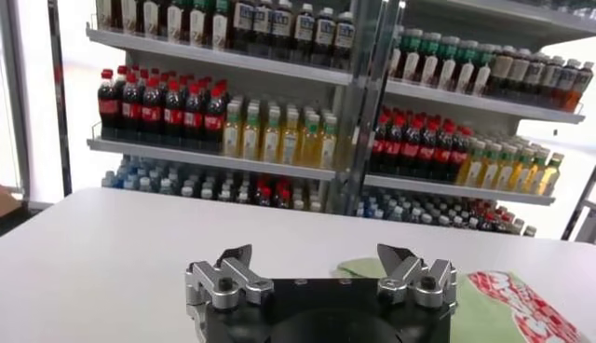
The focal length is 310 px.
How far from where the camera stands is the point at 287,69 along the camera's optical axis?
3.480 ft

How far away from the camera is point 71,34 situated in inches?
58.15

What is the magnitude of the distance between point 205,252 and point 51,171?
1.804m

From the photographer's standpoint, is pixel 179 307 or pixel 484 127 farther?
pixel 484 127

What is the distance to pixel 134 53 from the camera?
4.298 ft

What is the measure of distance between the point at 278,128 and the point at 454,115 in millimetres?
944

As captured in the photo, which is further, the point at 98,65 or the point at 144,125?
the point at 98,65

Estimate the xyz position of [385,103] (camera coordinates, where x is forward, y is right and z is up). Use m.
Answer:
(1.460, 0.414, 0.345)

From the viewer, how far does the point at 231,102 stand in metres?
1.147

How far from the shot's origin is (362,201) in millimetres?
1367

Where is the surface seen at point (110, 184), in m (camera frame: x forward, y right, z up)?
(1.141, -0.702, -0.028)

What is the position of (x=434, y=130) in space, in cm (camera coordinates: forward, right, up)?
(119.3, 53.2, 18.1)

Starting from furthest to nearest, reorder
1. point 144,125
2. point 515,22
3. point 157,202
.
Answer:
point 515,22, point 144,125, point 157,202

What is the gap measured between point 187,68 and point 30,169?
117.2cm

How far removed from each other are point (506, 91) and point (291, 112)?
2.809 feet

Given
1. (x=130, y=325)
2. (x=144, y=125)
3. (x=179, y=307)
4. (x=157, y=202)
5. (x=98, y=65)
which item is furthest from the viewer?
(x=98, y=65)

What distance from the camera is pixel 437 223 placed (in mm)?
1308

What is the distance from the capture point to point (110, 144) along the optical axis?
3.485 ft

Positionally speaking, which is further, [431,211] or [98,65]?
[98,65]

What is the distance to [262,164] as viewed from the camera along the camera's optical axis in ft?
3.708

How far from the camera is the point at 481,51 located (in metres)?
1.149

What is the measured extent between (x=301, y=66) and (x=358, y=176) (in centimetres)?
42.8

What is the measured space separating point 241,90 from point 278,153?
0.415m
